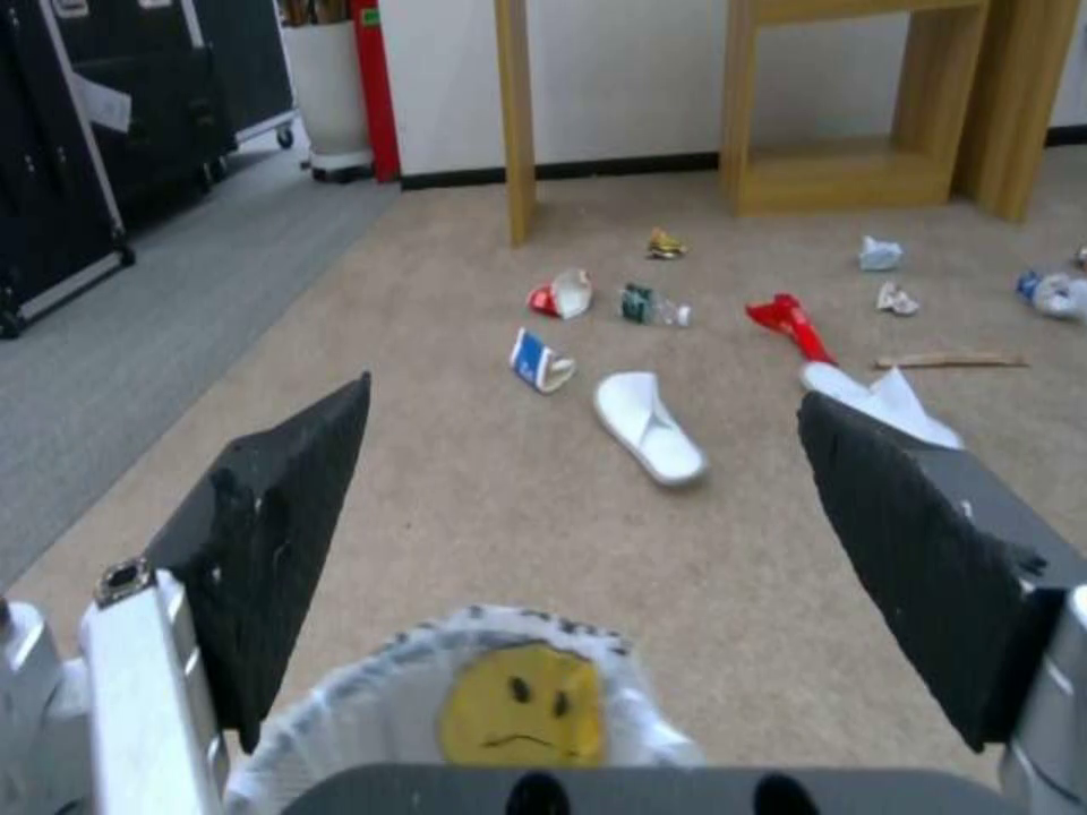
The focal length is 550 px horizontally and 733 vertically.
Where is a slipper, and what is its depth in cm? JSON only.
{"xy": [632, 411], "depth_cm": 89.0}
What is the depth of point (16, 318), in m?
1.416
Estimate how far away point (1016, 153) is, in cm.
138.2
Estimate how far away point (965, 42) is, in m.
1.427
